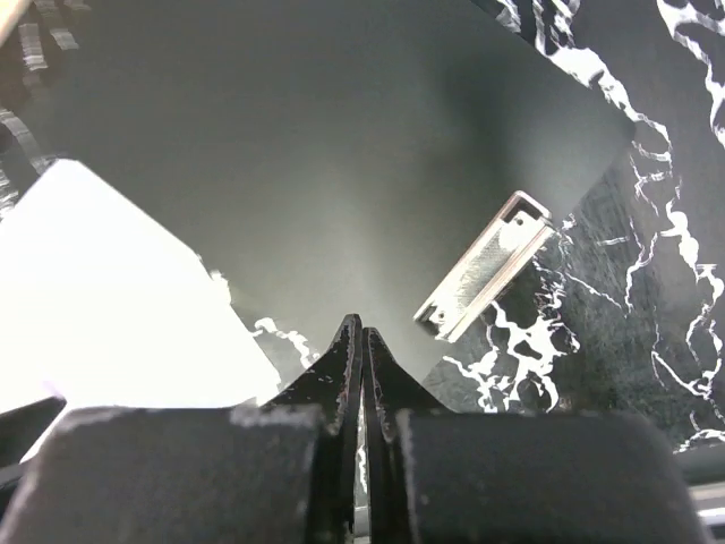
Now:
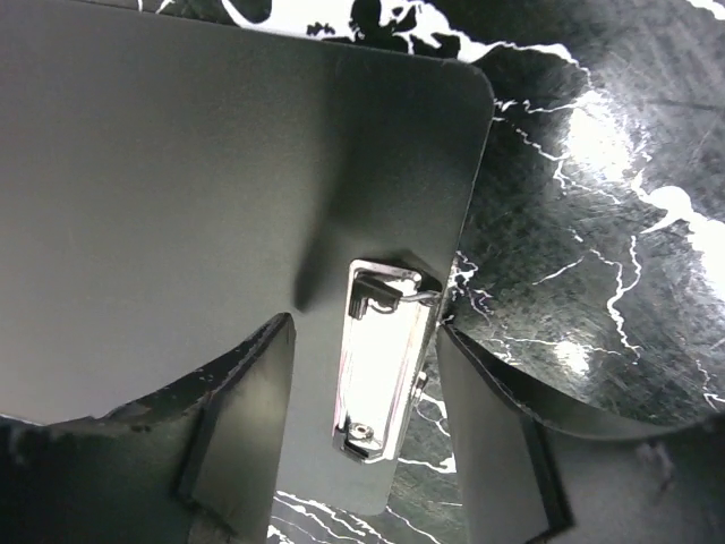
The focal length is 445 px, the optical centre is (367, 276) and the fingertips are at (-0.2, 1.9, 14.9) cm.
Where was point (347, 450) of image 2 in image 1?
[426, 325]
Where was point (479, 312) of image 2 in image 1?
[561, 251]
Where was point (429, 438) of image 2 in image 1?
[472, 341]
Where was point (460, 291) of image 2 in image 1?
[559, 234]
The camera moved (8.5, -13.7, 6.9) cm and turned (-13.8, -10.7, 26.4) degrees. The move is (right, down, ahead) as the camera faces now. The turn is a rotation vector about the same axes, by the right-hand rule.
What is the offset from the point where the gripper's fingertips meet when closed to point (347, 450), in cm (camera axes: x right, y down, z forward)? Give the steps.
Match in image 1: (426, 325)
Lens distortion: small
Corrected for the turn = (426, 325) rotated by (13.8, 10.7, -26.4) degrees = (504, 168)
Parallax in y = 168 - 450 = -282 px
Pixels from centre = 168 - 276 = -108 px
Depth = (focal length * move down - pixels from centre * move ahead) / parallax = (445 * (-13.7) - (-108) * 6.9) / (-282) = (-6096.5 - (-745.2)) / (-282) = -5351.3 / (-282) = 19.0 cm
Right of the camera = (x - centre x) * depth / focal length = (347 - 367) * 19.0 / 445 = -0.9 cm
Down from the camera = (y - centre y) * depth / focal length = (450 - 276) * 19.0 / 445 = 7.4 cm
From the fingertips = (right, down, depth) - fingertips = (-0.9, 7.4, 19.0) - (-0.2, 1.9, 14.9) = (-0.7, 5.5, 4.1) cm
If I closed now, would that point be between the fingertips? no
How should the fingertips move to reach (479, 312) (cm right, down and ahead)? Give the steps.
Match in image 1: (561, 251)
Lens distortion: small
Corrected for the turn = (561, 251) rotated by (13.8, 10.7, -26.4) degrees = (621, 12)
Parallax in y = 12 - 312 = -300 px
Pixels from centre = 12 - 276 = -264 px
Depth = (focal length * move down - pixels from centre * move ahead) / parallax = (445 * (-13.7) - (-264) * 6.9) / (-300) = (-6096.5 - (-1821.6)) / (-300) = -4274.9 / (-300) = 14.2 cm
Right of the camera = (x - centre x) * depth / focal length = (479 - 367) * 14.2 / 445 = 3.6 cm
Down from the camera = (y - centre y) * depth / focal length = (312 - 276) * 14.2 / 445 = 1.1 cm
From the fingertips = (right, down, depth) - fingertips = (3.6, 1.1, 14.2) - (-0.2, 1.9, 14.9) = (3.8, -0.8, -0.7) cm
If I closed now, would that point be between the fingertips? maybe
